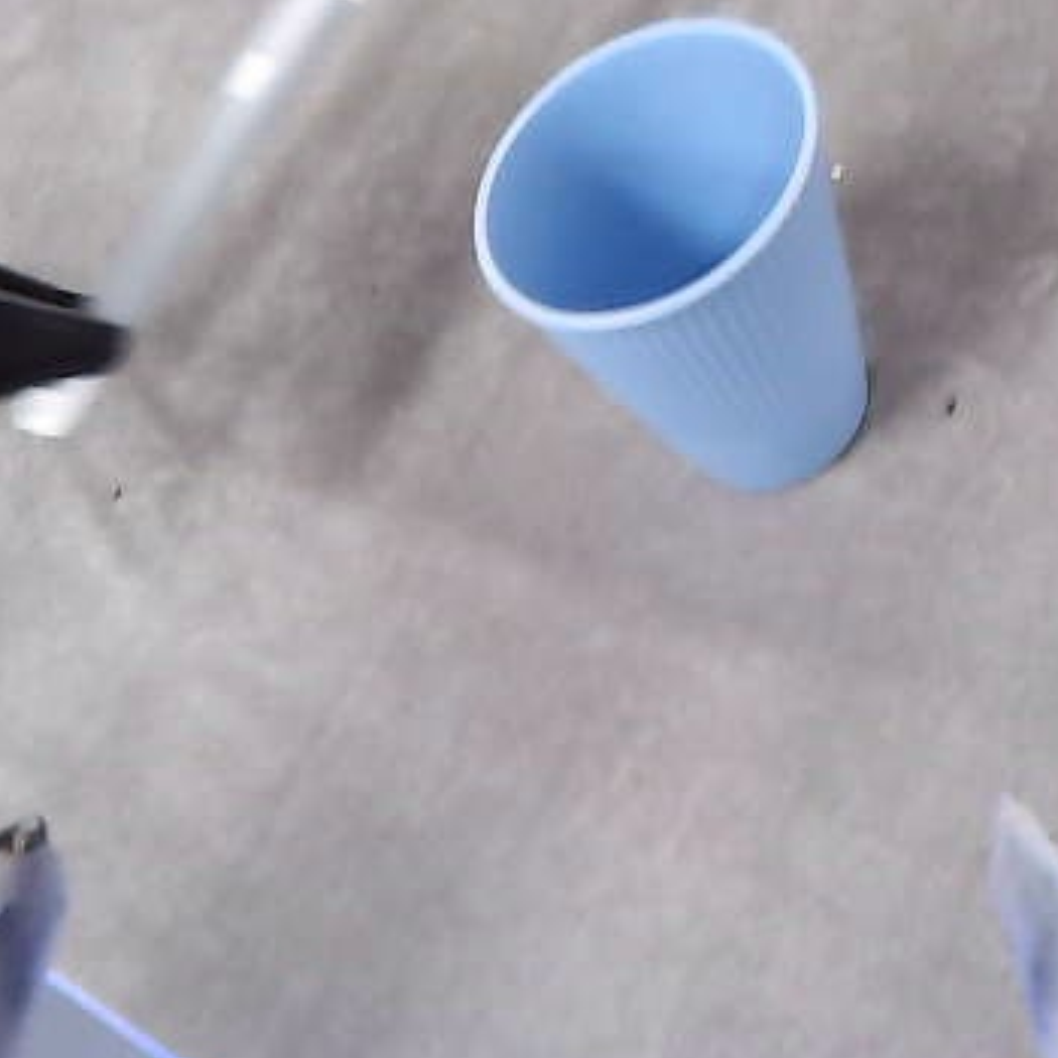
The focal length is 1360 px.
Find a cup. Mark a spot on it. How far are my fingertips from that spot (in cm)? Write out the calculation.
Where the fingertips would meet: at (539, 857), depth ≈ 13.4 cm
Cup: at (654, 197), depth ≈ 36.1 cm
Ahead = object depth - fingertip depth = 36.1 - 13.4 = 22.7 cm
Right of the fingertips ≈ 3.0 cm
Down from the fingertips ≈ -13.1 cm
Straight-line distance = sqrt(ahead^2 + right^2 + down^2) = sqrt(22.7^2 + 3.0^2 + (-13.1)^2) = 26.4 cm
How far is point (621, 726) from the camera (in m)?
0.38
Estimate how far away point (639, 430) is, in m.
0.41
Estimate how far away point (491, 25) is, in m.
0.52
